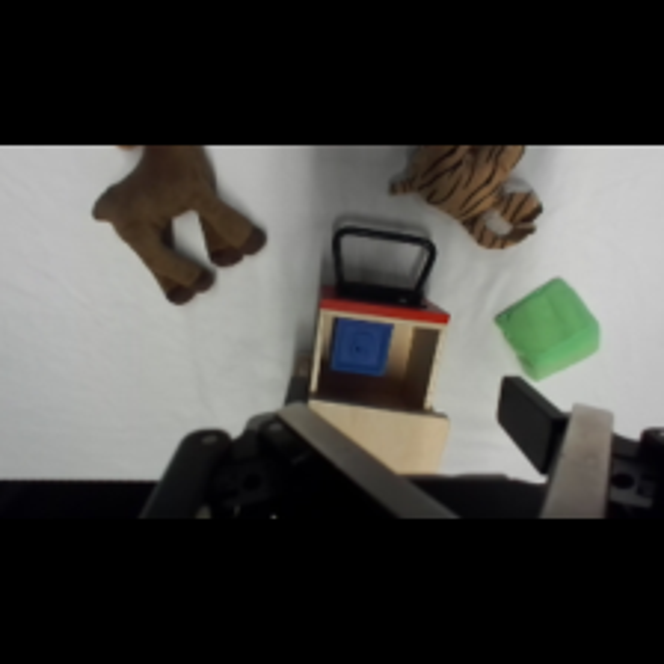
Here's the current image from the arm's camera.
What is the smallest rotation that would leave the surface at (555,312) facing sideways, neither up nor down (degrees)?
47

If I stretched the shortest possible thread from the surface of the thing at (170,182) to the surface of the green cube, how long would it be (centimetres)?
27

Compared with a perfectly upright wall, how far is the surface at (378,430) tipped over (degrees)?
87

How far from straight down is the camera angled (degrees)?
21

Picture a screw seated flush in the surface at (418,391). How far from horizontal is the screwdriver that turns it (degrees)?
1

